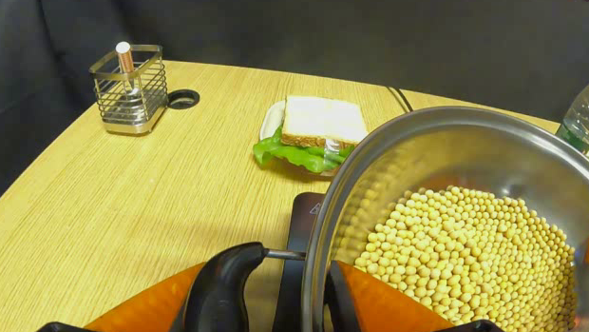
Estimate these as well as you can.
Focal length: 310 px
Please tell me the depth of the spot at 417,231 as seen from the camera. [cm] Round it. about 18 cm
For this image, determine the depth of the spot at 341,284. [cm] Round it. about 11 cm
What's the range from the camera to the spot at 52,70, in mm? about 560 mm
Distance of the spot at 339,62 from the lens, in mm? about 518 mm
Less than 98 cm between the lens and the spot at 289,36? yep
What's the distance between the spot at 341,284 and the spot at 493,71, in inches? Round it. about 22 in
